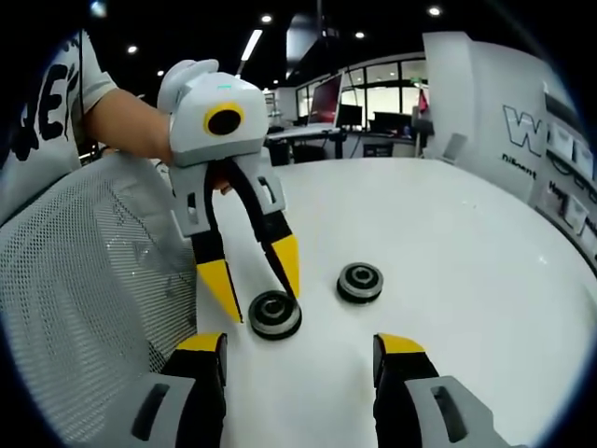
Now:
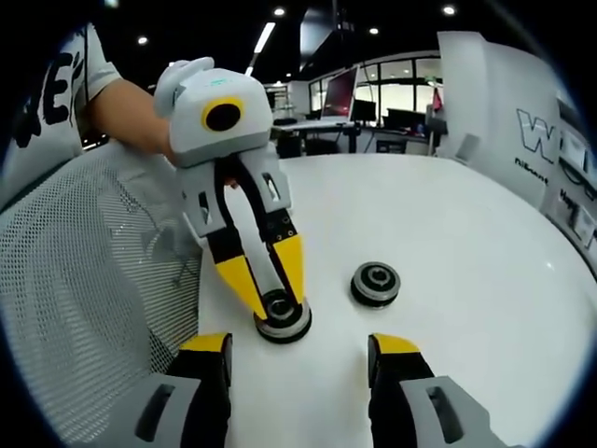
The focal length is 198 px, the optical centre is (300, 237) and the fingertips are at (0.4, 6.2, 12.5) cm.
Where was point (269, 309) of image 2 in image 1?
[262, 309]
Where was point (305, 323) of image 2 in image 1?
[296, 320]
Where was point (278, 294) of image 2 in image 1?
[270, 295]
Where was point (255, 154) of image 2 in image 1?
[250, 159]
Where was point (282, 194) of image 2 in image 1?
[277, 197]
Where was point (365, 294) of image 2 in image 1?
[350, 292]
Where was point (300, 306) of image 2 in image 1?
[293, 305]
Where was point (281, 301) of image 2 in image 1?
[273, 302]
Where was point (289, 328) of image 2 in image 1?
[281, 325]
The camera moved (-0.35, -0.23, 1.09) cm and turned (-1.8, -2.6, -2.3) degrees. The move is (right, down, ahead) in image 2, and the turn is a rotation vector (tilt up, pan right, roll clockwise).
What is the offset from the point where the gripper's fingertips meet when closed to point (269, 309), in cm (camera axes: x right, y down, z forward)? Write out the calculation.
Same point in image 1: (262, 309)
Lens distortion: small
Corrected for the turn = (262, 309) rotated by (1.8, 2.6, 2.3) degrees = (269, 300)
Disparity in y = 300 − 309 = -9 px, too small to triangulate
Estimated depth ≈ 13.6 cm
Right of the camera ≈ -2.3 cm
Down from the camera ≈ 5.2 cm
Offset = (right, down, depth) − fingertips = (-2.3, 5.2, 13.6) − (0.4, 6.2, 12.5) = (-2.7, -1.0, 1.1) cm
Would the fingertips close on that exact spot? maybe
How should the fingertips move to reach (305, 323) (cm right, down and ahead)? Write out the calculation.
Same point in image 1: (296, 320)
Lens distortion: small
Corrected for the turn = (296, 320) rotated by (1.8, 2.6, 2.3) degrees = (302, 313)
Disparity in y = 313 − 323 = -10 px
Pixels from centre = 313 − 237 = 76 px
Depth = (focal length × move down − pixels from centre × move ahead) ÷ disparity = (198 × (-0.23) − 76 × 1.09) ÷ (-10) = (-45.54 − 82.84) ÷ (-10) = -128.38 ÷ (-10) = 12.8 cm
Right of the camera ≈ 0.3 cm
Down from the camera ≈ 6.0 cm
Offset = (right, down, depth) − fingertips = (0.3, 6.0, 12.8) − (0.4, 6.2, 12.5) = (-0.1, -0.2, 0.3) cm
Would the fingertips close on that exact spot? yes
